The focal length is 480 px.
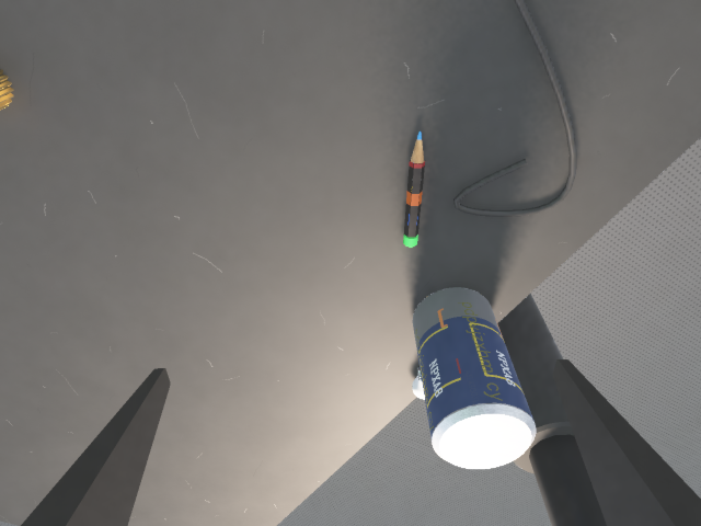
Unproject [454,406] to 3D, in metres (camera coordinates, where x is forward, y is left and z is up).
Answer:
(0.296, -0.064, -0.088)

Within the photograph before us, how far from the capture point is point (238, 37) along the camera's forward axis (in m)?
0.279

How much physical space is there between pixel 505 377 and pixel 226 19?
10.86 inches

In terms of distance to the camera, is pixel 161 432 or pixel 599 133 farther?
pixel 161 432

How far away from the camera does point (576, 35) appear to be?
0.279 metres

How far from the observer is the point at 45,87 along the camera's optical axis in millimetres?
294

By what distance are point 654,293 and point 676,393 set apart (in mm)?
515

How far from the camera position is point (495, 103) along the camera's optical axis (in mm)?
301

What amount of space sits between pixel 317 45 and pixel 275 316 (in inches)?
8.49

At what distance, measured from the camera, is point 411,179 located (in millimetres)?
322

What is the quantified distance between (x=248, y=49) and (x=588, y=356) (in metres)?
1.599

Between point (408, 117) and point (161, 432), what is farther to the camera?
point (161, 432)

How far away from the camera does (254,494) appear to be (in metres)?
0.563

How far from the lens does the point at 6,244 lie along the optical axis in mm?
361

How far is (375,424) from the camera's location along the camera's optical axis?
0.487m

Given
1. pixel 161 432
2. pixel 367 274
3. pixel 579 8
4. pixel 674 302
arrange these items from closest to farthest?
pixel 579 8 < pixel 367 274 < pixel 161 432 < pixel 674 302

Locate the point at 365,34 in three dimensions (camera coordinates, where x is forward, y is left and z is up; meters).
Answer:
(0.278, -0.009, 0.133)
